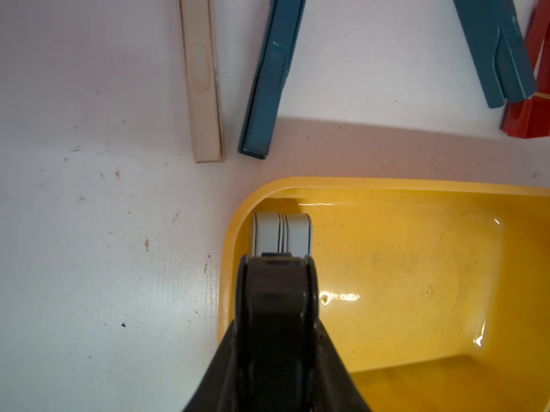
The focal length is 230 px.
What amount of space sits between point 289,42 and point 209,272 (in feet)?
0.66

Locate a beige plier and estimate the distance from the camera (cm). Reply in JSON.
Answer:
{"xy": [201, 78], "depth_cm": 17.1}

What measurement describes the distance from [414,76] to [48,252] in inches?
14.92

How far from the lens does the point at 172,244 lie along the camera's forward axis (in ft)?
0.70

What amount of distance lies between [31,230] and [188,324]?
0.15 metres

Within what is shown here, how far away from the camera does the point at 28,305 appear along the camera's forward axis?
19.3 cm

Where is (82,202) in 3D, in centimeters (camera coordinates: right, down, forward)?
(-16.3, -0.3, 19.2)

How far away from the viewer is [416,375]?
0.951 feet

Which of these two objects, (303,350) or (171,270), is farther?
(171,270)

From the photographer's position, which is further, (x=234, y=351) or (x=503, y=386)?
(x=503, y=386)

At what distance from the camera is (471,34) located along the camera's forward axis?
24.5cm

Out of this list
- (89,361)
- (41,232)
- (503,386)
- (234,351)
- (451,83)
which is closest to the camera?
(234,351)

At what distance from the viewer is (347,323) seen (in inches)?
10.38

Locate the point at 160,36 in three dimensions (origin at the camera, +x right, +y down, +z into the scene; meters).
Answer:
(-0.096, -0.133, 0.189)

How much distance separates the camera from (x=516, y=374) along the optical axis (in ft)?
0.91

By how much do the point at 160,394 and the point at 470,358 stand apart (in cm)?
38.1

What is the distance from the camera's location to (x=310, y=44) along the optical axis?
0.21 metres

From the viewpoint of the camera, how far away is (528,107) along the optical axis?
0.853ft
